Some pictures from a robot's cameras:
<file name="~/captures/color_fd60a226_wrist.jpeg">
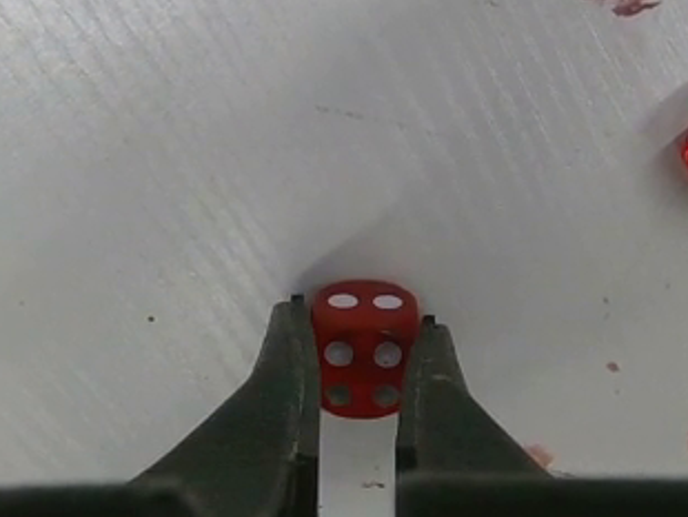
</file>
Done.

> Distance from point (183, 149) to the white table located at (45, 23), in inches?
Roughly 1.1 inches in a straight line.
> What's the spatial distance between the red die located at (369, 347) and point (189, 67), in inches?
2.1 inches or so.
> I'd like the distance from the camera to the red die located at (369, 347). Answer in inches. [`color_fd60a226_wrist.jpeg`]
That's 5.7 inches.
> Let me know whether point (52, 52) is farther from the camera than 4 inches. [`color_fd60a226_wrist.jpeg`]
yes
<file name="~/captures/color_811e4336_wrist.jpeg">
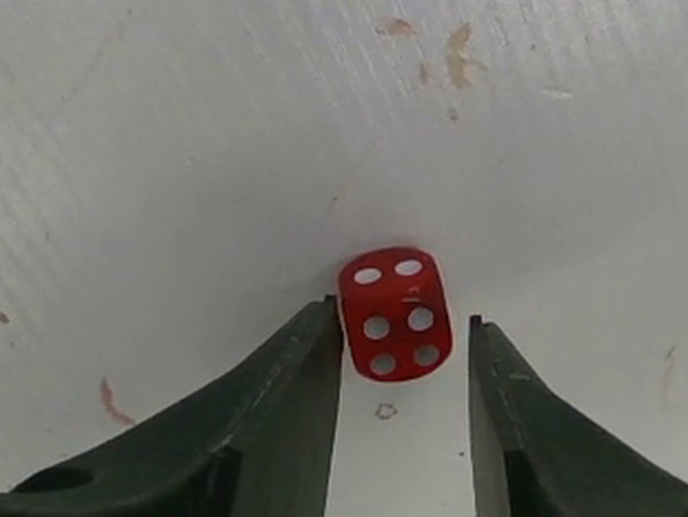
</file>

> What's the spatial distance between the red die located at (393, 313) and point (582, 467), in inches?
I get 2.7 inches.
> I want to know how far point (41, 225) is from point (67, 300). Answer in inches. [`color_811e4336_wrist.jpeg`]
I'd say 0.6 inches.
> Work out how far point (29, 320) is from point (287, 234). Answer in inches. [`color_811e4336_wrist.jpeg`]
Approximately 1.9 inches.
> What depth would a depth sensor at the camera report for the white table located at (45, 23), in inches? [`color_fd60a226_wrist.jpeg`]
Maybe 5.3 inches.
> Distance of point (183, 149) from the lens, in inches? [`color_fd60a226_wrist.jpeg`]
Roughly 5.6 inches from the viewpoint.
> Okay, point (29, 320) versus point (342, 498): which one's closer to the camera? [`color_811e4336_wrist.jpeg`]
Pretty sure it's point (29, 320).
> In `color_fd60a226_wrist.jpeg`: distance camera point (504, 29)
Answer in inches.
Point (504, 29) sits about 5.1 inches away.
